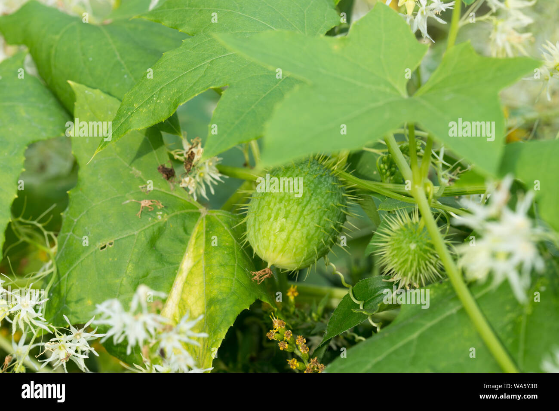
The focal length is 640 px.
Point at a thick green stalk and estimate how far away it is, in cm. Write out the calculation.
Pixel: (452, 266)
Endpoints: (388, 137), (505, 371)
Size in the image = sqrt((505 - 388)^2 + (371 - 137)^2) = 262 px
Real size ≈ 8.9 cm
Distance = focal length * real size / size in the image = 640 * 8.9 / 262 = 21.7 cm
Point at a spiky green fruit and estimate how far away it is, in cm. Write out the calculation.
Pixel: (296, 215)
Endpoints: (268, 265), (324, 165)
Size in the image = sqrt((324 - 268)^2 + (265 - 165)^2) = 115 px
Real size ≈ 4.9 cm
Distance = focal length * real size / size in the image = 640 * 4.9 / 115 = 27.3 cm
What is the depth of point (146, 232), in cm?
30.1
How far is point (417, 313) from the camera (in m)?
0.23
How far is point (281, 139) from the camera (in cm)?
18.3
